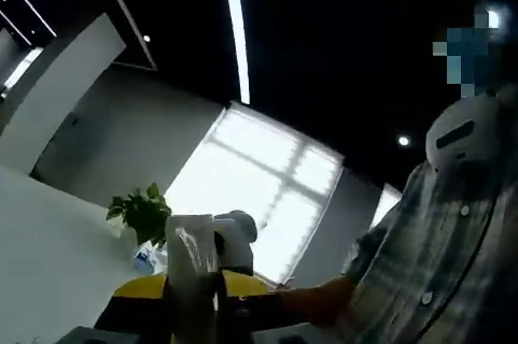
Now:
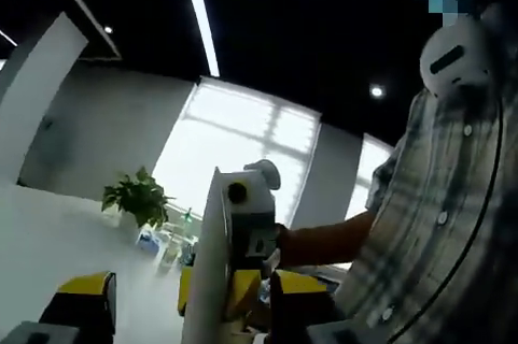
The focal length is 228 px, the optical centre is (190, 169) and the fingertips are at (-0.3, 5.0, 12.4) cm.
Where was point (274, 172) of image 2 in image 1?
[252, 226]
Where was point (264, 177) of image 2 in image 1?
[243, 230]
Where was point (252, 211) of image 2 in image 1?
[226, 263]
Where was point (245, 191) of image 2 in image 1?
[223, 242]
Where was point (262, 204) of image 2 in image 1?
[238, 258]
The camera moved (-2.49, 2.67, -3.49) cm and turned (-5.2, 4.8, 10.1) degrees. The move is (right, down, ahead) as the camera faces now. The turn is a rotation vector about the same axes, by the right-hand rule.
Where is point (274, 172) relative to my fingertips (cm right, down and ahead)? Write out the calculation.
Match in image 1: (252, 226)
Lens distortion: too large to triangulate
Depth by eye: about 24.8 cm
Right of the camera: about 9.6 cm
Down from the camera: about 0.3 cm
From the fingertips = (right, down, depth) - fingertips = (9.6, 0.3, 24.8) - (-0.3, 5.0, 12.4) = (9.9, -4.7, 12.4) cm
Would the fingertips close on that exact spot? no
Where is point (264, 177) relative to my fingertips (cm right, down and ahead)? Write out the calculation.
Match in image 1: (243, 230)
Lens distortion: too large to triangulate
Depth by eye: about 24.0 cm
Right of the camera: about 8.1 cm
Down from the camera: about 0.9 cm
From the fingertips = (right, down, depth) - fingertips = (8.1, 0.9, 24.0) - (-0.3, 5.0, 12.4) = (8.4, -4.1, 11.6) cm
Would the fingertips close on that exact spot? no
